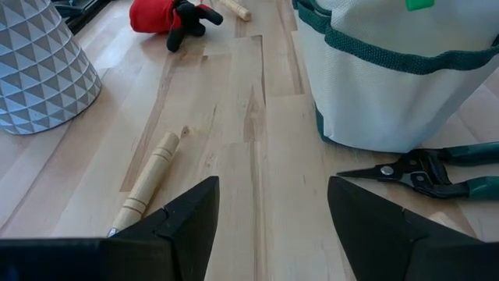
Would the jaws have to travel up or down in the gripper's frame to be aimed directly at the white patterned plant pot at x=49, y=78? The gripper should go up.
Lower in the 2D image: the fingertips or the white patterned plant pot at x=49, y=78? In the 2D image, the fingertips appear lower than the white patterned plant pot at x=49, y=78.
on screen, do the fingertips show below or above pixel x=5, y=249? In the image, the fingertips are above pixel x=5, y=249.
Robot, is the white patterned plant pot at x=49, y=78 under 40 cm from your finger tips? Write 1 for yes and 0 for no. 1
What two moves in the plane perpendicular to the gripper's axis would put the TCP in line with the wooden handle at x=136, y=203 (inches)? It's 3.9 in to the left and 2.1 in down in the gripper's frame.
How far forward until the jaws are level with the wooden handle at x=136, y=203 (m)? 0.068 m from the fingertips.
